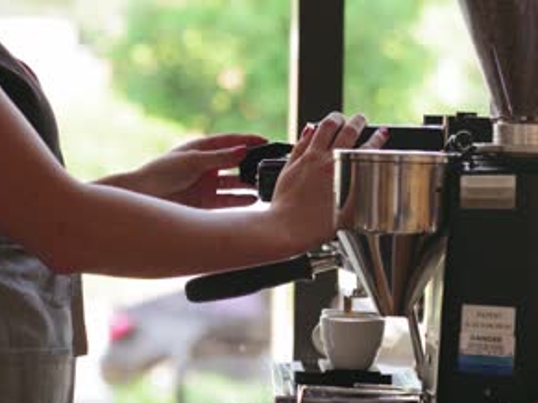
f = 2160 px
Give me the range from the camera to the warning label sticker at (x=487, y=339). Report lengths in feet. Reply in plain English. Roughly 7.0 feet from the viewpoint.
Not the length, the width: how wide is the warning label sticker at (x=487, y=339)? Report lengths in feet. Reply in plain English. Approximately 0.2 feet.
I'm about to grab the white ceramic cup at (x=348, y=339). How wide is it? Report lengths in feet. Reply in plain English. roughly 0.3 feet
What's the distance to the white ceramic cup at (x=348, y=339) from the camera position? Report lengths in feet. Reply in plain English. Approximately 8.2 feet.
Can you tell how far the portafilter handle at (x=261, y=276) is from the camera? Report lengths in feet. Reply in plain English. The portafilter handle at (x=261, y=276) sits about 7.5 feet away.
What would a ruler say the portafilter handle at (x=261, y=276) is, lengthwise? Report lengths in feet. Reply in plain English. Somewhere around 0.6 feet.
